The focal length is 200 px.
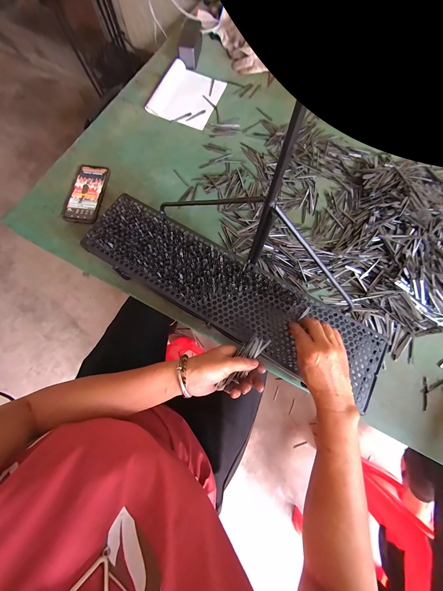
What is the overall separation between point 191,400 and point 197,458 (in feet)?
0.34

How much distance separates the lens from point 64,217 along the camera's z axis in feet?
1.61

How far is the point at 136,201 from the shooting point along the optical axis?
43.2 centimetres

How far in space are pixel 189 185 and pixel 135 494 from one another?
59.0cm

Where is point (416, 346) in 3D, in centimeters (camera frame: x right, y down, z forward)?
(42.1, 11.0, 43.9)

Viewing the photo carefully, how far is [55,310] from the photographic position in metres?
1.07

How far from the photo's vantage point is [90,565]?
0.16 m

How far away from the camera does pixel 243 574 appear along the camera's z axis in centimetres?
20.4

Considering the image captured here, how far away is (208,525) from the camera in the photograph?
217mm

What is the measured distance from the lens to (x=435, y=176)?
1.793 feet

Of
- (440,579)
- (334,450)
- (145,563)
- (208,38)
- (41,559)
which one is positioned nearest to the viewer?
(41,559)

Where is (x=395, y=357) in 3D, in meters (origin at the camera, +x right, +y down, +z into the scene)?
(0.371, 0.132, 0.433)

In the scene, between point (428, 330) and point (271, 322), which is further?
point (428, 330)

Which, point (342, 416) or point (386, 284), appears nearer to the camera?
point (342, 416)

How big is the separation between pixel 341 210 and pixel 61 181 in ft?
2.37

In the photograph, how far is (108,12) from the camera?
31.00 inches

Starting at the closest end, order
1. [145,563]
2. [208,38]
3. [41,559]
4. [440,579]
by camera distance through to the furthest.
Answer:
1. [41,559]
2. [145,563]
3. [440,579]
4. [208,38]

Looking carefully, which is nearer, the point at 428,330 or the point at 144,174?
the point at 428,330

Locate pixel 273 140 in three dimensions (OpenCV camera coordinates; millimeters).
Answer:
(145, -434, 570)

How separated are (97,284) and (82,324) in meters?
0.21

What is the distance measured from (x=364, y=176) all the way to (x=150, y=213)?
540mm

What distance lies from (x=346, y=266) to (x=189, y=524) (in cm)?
50.7

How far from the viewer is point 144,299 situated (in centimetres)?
44.7
